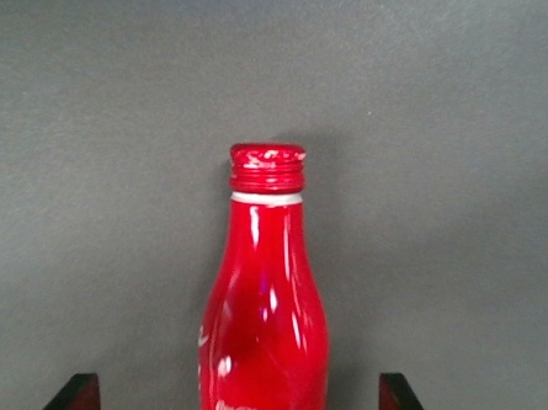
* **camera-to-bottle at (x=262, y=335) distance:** 17 cm.
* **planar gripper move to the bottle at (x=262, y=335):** Right: 1 cm and up: 1 cm.
